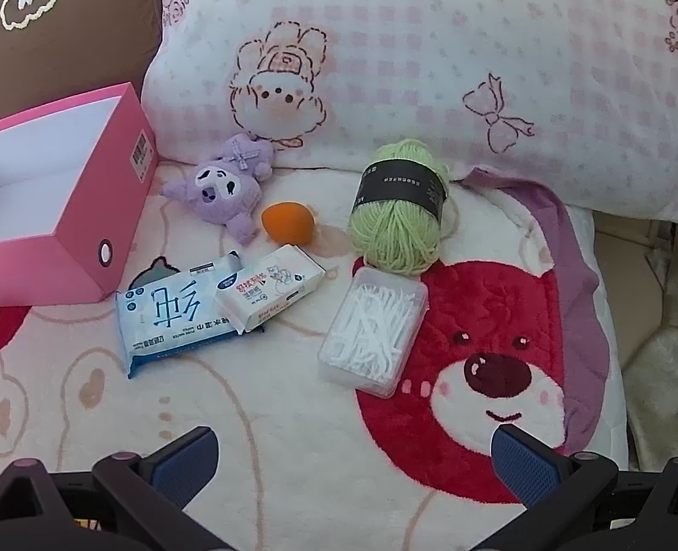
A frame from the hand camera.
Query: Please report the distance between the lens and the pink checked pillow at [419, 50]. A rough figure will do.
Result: Estimated at 369 mm.
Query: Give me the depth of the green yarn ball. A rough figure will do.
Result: Estimated at 321 mm.
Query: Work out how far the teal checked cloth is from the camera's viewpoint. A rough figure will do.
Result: No teal checked cloth in view, so I can't say.
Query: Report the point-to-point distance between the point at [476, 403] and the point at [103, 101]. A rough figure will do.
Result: Roughly 442 mm.
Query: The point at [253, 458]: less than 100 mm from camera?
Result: no
